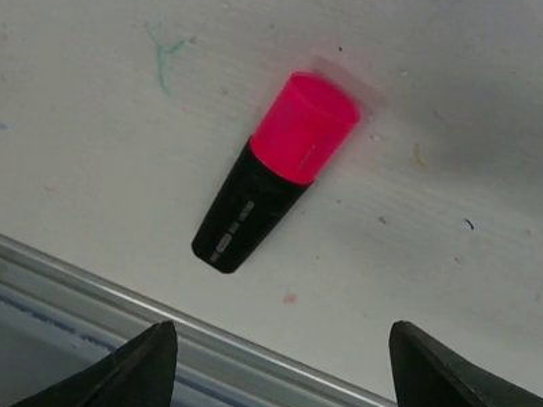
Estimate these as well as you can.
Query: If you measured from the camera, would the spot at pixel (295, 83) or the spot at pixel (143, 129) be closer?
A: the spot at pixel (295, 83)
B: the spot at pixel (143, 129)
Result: A
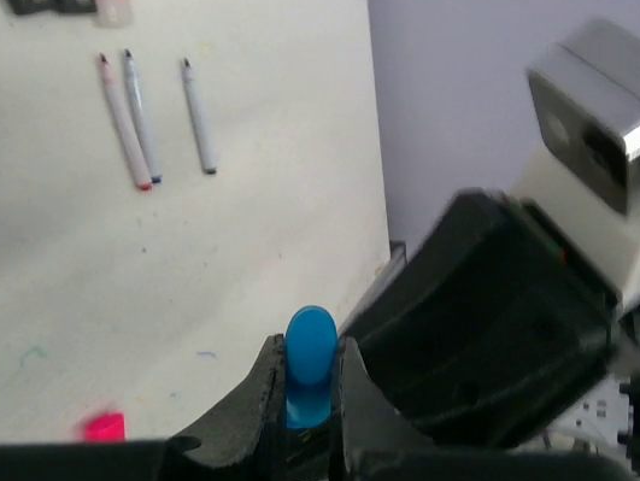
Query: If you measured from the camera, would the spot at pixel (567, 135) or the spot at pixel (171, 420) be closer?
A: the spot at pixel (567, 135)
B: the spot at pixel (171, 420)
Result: A
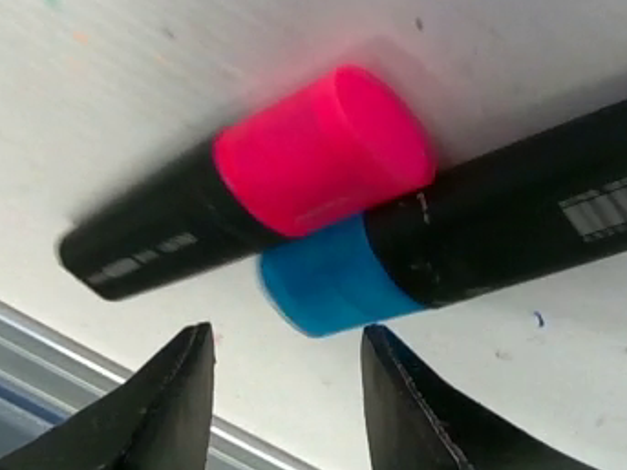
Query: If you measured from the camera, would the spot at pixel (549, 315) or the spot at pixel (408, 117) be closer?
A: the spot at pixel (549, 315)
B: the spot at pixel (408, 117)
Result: B
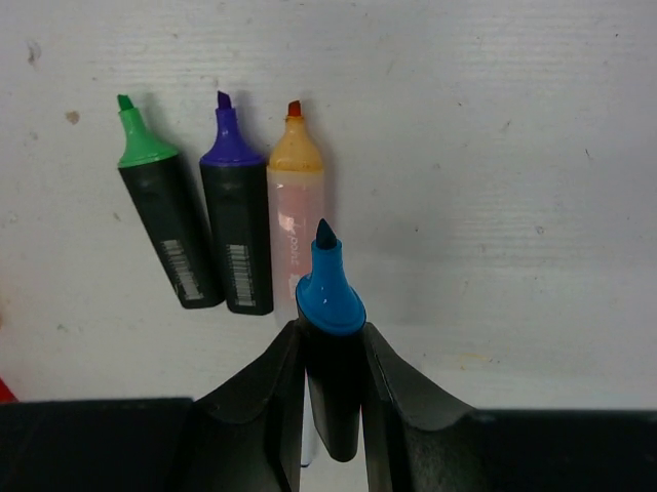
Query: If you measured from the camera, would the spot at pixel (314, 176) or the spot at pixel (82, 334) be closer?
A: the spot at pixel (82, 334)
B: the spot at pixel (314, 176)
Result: B
